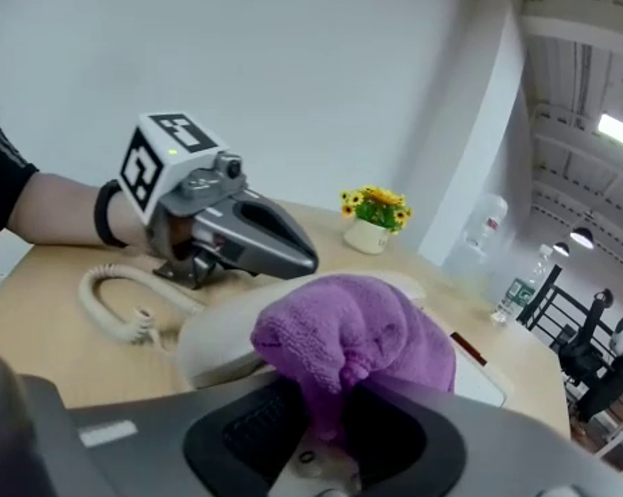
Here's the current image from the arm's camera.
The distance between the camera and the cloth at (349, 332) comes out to 0.083 meters.
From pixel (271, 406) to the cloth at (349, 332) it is 0.044 meters.
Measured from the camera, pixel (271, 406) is 0.063 meters away.
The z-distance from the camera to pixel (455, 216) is 1.094 meters.
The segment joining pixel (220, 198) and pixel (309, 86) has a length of 0.797 meters.
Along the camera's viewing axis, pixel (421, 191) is 1.074 meters out.
